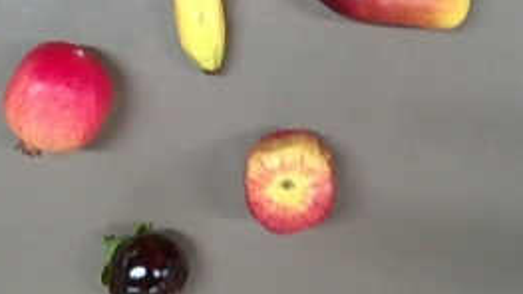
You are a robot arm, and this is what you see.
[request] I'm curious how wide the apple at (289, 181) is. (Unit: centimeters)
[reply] approx. 6.1 centimeters
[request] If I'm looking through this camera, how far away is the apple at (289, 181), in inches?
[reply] approx. 20.9 inches
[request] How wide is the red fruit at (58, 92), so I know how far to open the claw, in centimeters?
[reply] approx. 7.3 centimeters
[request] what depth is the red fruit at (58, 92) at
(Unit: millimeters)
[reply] approx. 530 millimeters
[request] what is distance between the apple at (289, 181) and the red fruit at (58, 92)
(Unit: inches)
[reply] approx. 6.7 inches
